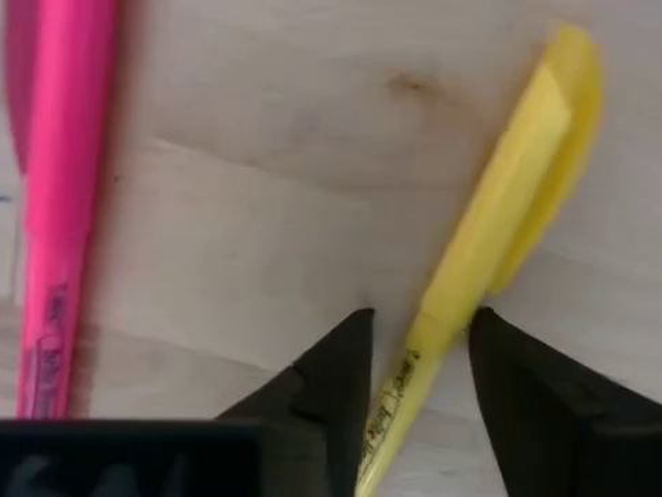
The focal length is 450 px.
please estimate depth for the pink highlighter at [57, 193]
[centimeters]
8.1
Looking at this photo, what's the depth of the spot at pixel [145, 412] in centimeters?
9.3
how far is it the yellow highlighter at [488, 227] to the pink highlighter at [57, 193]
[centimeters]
7.5
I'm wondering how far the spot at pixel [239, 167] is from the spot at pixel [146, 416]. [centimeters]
5.5
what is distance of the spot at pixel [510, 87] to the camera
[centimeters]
7.4
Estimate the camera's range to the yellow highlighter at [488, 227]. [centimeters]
7.9
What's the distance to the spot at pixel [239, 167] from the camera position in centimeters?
7.8
